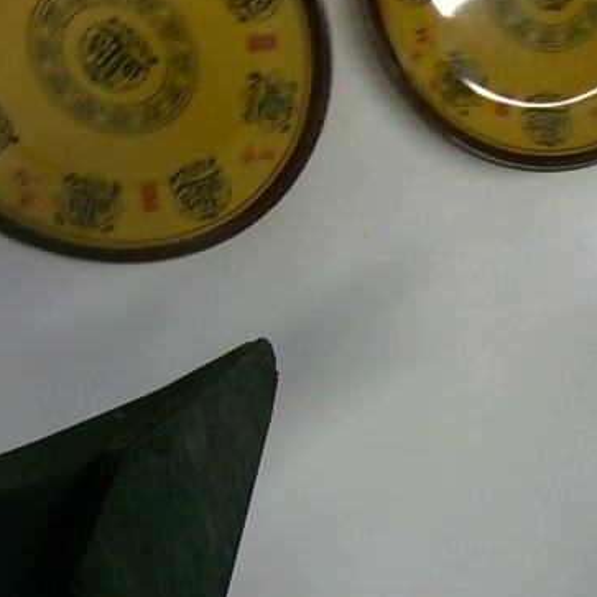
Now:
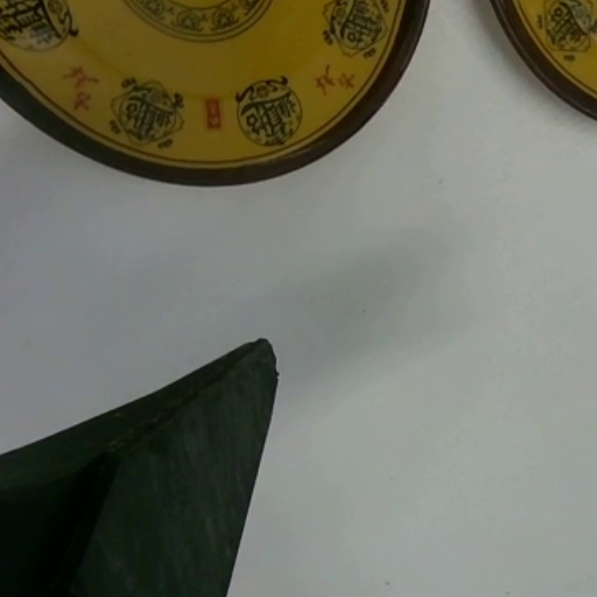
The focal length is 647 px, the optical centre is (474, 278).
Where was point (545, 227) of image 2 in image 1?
[467, 264]
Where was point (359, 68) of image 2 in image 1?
[277, 142]
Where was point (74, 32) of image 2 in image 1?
[15, 138]
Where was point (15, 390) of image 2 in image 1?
out of view
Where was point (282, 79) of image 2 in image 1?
[209, 159]
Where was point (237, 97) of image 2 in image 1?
[170, 180]
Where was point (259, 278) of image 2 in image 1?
[208, 342]
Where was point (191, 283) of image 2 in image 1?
[145, 354]
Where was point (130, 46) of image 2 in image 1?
[68, 146]
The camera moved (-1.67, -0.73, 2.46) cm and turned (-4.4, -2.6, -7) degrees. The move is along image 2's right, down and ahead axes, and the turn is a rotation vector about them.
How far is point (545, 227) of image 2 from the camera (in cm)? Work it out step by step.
Match in image 1: (467, 264)
Lens distortion: small
Corrected for the turn = (467, 264) rotated by (4.4, 2.6, 7) degrees = (501, 215)
Shift in x = 501 - 545 = -44 px
Pixels from centre = 501 - 474 = 27 px
Depth = (focal length * move right - pixels from centre * move ahead) / shift = (647 * (-1.67) - 27 * 2.46) / (-44) = (-1080.49 - 66.42) / (-44) = -1146.91 / (-44) = 26.1 cm
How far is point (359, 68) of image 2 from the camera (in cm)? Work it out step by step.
Match in image 1: (277, 142)
Lens distortion: small
Corrected for the turn = (277, 142) rotated by (4.4, 2.6, 7) degrees = (326, 70)
Shift in x = 326 - 359 = -33 px
Pixels from centre = 326 - 474 = -148 px
Depth = (focal length * move right - pixels from centre * move ahead) / shift = (647 * (-1.67) - (-148) * 2.46) / (-33) = (-1080.49 - (-364.08)) / (-33) = -716.41 / (-33) = 21.7 cm
